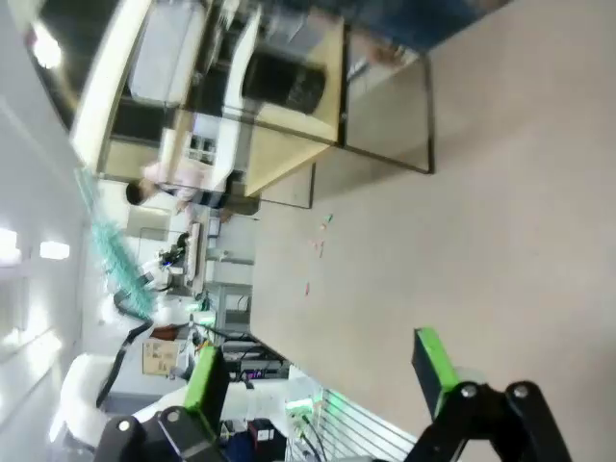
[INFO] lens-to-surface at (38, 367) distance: 304 cm
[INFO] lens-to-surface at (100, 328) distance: 542 cm
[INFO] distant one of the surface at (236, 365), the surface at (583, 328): the surface at (236, 365)
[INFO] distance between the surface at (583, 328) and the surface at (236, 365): 240 cm
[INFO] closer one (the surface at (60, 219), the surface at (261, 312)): the surface at (261, 312)
